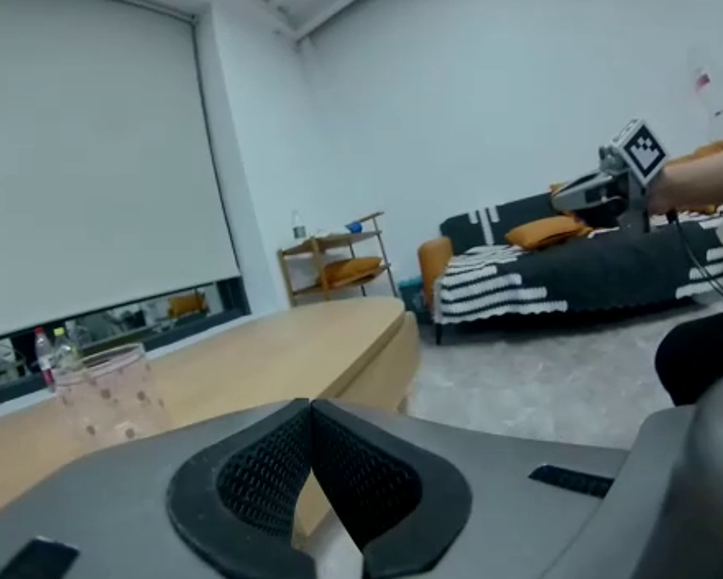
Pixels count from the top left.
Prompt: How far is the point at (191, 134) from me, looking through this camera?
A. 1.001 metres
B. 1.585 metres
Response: A

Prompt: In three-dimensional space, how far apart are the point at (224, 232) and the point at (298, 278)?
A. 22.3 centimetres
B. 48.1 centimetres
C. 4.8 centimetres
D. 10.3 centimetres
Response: B

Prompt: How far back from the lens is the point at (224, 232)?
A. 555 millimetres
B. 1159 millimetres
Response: B

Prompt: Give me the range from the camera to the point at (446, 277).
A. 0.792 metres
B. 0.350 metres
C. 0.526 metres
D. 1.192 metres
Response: D

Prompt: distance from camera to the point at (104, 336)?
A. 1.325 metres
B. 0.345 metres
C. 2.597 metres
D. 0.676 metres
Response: D

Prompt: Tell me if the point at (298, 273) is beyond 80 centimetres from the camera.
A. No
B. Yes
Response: B

